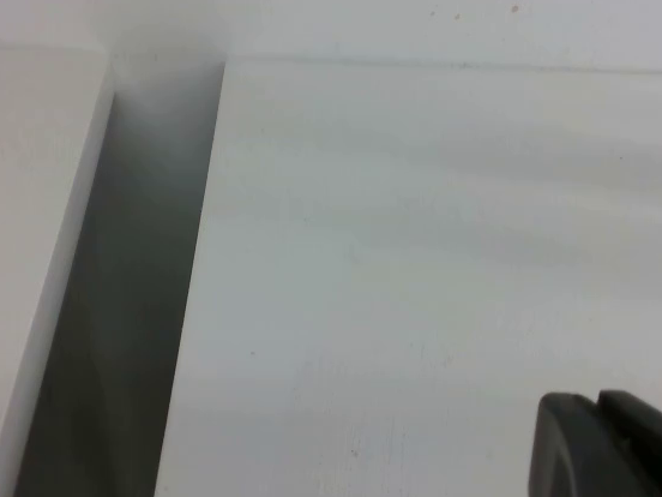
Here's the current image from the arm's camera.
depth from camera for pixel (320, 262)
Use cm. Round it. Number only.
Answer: 39
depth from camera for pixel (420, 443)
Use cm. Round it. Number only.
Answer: 30
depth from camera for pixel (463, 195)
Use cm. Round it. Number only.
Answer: 44
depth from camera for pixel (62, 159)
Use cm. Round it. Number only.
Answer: 44
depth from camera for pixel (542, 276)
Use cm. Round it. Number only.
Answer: 39
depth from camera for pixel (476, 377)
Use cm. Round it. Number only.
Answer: 33
